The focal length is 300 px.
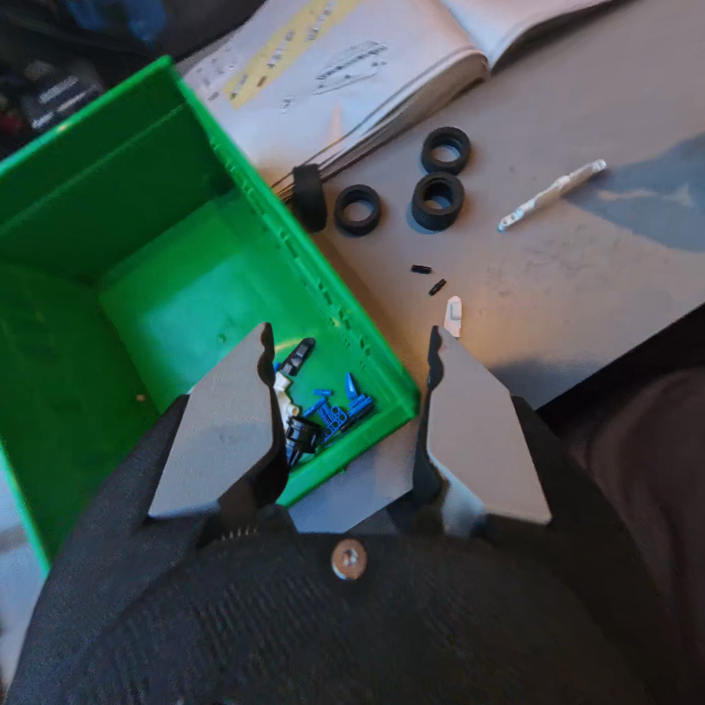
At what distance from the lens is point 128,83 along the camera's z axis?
0.194m

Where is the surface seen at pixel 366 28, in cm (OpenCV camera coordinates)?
(1.3, -29.4, 26.8)

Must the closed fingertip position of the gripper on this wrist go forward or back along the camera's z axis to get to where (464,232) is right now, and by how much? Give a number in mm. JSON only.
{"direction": "forward", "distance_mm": 117}

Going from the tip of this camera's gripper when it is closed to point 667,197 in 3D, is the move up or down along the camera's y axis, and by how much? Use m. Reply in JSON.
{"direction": "up", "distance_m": 0.119}

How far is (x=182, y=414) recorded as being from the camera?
0.083 meters

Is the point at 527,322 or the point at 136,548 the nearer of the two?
the point at 136,548

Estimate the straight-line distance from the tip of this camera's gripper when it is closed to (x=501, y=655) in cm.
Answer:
12.7

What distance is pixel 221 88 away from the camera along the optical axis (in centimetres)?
30.6

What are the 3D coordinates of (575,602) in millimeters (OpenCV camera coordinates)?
(36, 40, 48)

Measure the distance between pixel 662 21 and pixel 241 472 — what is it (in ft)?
1.684

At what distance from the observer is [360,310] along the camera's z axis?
154 mm

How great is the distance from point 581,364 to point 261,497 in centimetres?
27.1

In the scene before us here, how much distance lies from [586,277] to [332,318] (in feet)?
0.719

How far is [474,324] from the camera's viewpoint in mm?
255

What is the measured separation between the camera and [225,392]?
0.090 metres

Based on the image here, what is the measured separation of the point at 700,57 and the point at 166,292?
0.542 metres

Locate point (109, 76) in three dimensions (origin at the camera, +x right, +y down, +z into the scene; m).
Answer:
(-0.255, -0.289, 0.310)

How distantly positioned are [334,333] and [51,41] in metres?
0.374

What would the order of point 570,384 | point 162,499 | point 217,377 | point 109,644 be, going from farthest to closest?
point 570,384, point 217,377, point 162,499, point 109,644

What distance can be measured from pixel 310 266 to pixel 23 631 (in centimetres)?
38.0

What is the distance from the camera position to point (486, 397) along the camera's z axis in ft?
0.292

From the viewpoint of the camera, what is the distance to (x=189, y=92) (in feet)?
0.638

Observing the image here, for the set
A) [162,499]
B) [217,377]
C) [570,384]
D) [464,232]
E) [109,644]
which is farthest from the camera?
[464,232]

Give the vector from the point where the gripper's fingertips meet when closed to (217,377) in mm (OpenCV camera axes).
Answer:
(-44, 23, -56)

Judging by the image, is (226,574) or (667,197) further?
(667,197)

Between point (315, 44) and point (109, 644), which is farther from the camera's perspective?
point (315, 44)

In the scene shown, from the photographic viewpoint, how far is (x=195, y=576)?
1.87 inches
